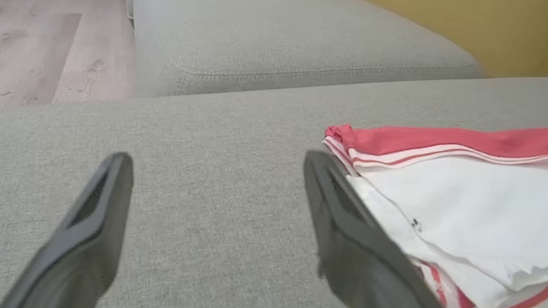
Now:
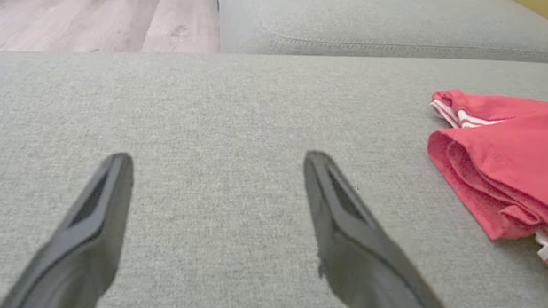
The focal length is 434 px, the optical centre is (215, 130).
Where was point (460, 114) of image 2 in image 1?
[351, 151]
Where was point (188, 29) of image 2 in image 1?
[106, 63]
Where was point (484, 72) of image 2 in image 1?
[378, 97]
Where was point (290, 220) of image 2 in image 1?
[175, 298]
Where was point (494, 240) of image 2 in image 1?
hidden
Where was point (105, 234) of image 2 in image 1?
on the gripper
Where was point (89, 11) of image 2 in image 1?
out of view
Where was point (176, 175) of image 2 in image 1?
hidden
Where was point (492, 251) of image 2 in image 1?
hidden
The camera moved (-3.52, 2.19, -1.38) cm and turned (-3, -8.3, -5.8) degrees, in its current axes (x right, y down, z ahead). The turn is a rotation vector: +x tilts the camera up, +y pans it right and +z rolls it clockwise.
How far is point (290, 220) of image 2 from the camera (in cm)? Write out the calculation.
Match in image 1: (175, 298)
Lens distortion: small
With the camera's turn undone = (175, 298) rotated by (3, 8.3, 5.8) degrees = (223, 270)
Disparity in x = 223 - 290 = -67 px
Pixels from centre = 223 - 215 = 8 px
Depth = (focal length * move right - pixels from centre * move ahead) / disparity = (434 * (-3.52) - 8 * (-1.38)) / (-67) = (-1527.68 - (-11.04)) / (-67) = -1516.64 / (-67) = 22.6 cm
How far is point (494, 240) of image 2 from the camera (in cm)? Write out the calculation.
Match in image 1: hidden, so can't triangulate
Depth ~ 21.5 cm
